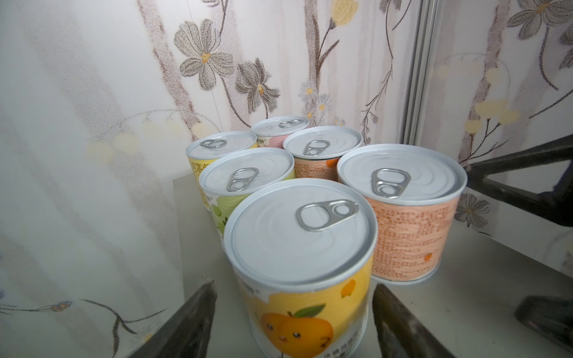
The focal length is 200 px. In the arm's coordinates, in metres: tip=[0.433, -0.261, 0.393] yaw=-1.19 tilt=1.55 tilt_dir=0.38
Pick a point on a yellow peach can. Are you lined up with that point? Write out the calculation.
Yellow peach can: at (299, 248)
Where the gripper would land if it went straight down: (291, 292)
Gap right in the image ≈ 0.006 m
Gap up in the image ≈ 0.004 m
Image right, in the arm's axes = (cos(yaw), sin(yaw)) = (cos(-1.19), sin(-1.19)) = (0.372, -0.928)
Image up, in the arm's axes = (-sin(yaw), cos(yaw)) = (0.928, 0.372)
Move = gap right × image right + gap up × image up = 0.006 × (0.372, -0.928) + 0.004 × (0.928, 0.372) = (0.006, -0.004) m
Target = tip + move = (0.433, -0.261) + (0.006, -0.004) = (0.439, -0.265) m
Distance to move = √(0.006² + (-0.004)²) = 0.007 m
Lined up (within 0.02 m)? 0.007 < 0.02, so yes
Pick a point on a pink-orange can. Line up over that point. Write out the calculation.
Pink-orange can: at (410, 182)
Where the gripper would land if it went straight down: (291, 292)
Gap right in the image ≈ 0.075 m
Gap up in the image ≈ 0.044 m
Image right, in the arm's axes = (cos(yaw), sin(yaw)) = (cos(-1.19), sin(-1.19)) = (0.372, -0.928)
Image up, in the arm's axes = (-sin(yaw), cos(yaw)) = (0.928, 0.372)
Move = gap right × image right + gap up × image up = 0.075 × (0.372, -0.928) + 0.044 × (0.928, 0.372) = (0.069, -0.053) m
Target = tip + move = (0.433, -0.261) + (0.069, -0.053) = (0.502, -0.314) m
Distance to move = √(0.069² + (-0.053)²) = 0.087 m
Lined up before moving (within 0.02 m)? 0.087 ≥ 0.02, so no
